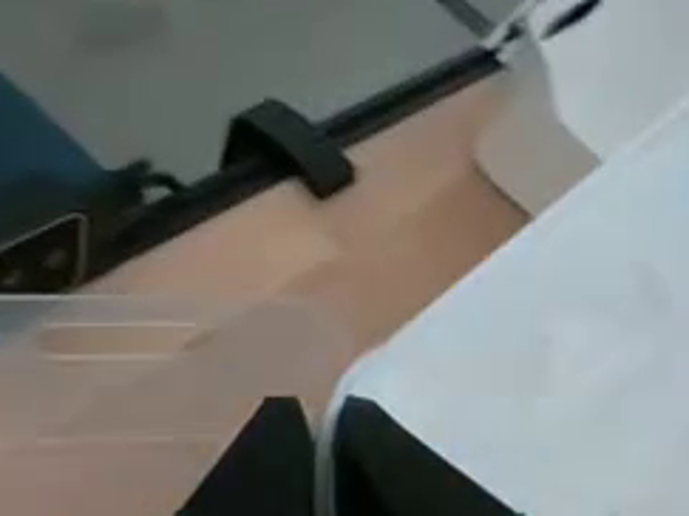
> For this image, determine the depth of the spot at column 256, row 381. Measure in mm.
357 millimeters
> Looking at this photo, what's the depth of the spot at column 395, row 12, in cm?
166.6 centimeters
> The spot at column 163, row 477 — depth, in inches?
12.6 inches
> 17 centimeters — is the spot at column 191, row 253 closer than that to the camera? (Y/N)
N
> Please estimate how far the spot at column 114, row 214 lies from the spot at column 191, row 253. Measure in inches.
1.7 inches
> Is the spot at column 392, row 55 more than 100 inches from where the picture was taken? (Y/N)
N
